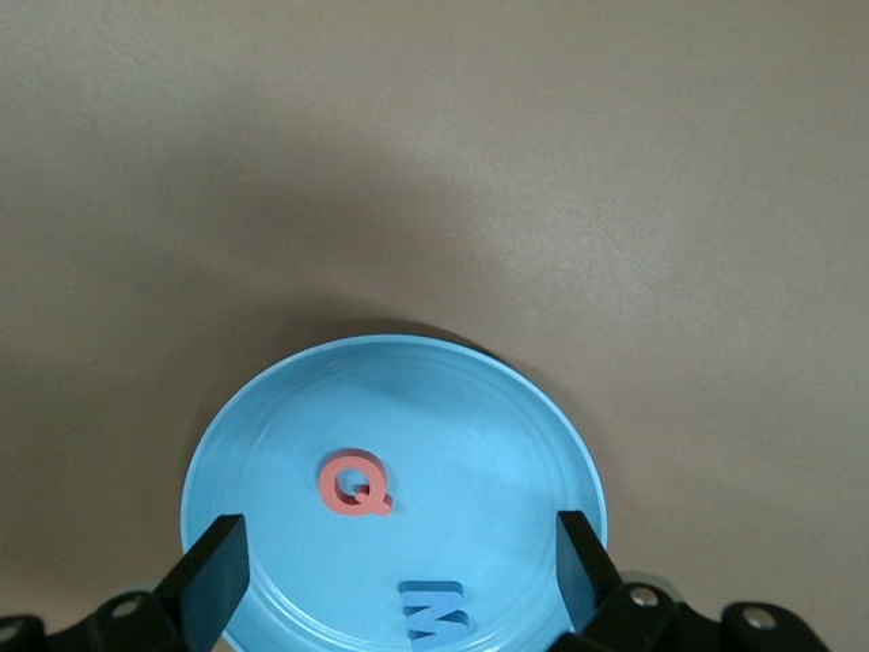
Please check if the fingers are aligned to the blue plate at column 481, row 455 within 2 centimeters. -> No.
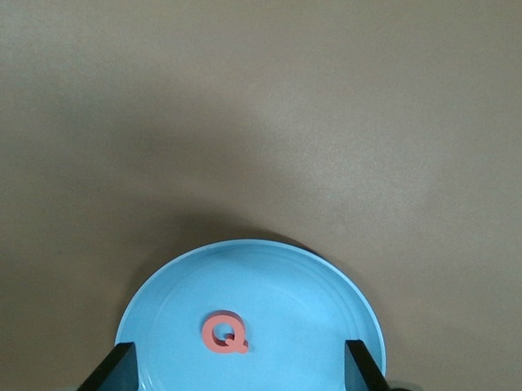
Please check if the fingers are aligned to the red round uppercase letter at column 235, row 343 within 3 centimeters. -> No.
